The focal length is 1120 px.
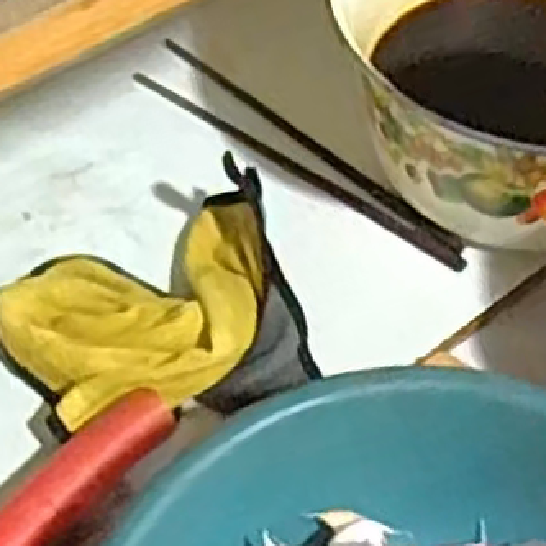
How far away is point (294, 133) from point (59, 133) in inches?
5.63

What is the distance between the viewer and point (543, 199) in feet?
1.885

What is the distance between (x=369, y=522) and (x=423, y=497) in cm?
3.3

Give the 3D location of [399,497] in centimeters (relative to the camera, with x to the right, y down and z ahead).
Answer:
(5.9, 10.6, 52.6)

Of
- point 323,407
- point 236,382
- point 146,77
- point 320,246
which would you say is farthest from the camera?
point 146,77

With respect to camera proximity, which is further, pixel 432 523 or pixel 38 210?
pixel 38 210

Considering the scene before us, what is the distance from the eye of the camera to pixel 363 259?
65.0 cm

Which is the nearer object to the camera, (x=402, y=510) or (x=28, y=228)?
(x=402, y=510)

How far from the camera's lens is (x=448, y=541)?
52.5 cm

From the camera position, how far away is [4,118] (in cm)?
72.3

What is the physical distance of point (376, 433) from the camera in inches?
19.66

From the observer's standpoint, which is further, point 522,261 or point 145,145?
point 145,145

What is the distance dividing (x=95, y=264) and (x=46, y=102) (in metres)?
0.147

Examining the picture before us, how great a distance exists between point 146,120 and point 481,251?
22.4 cm

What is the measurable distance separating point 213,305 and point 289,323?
0.041m

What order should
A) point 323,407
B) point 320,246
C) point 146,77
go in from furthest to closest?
point 146,77 → point 320,246 → point 323,407

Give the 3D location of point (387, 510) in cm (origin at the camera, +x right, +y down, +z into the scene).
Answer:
(5.4, 11.3, 52.9)

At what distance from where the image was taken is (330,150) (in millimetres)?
687

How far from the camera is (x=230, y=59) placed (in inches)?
28.88

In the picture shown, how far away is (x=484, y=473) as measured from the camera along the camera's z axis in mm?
505

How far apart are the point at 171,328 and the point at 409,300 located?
13.8cm

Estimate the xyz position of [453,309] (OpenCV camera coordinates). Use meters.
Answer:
(0.100, 0.020, 0.619)

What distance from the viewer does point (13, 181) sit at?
684 millimetres
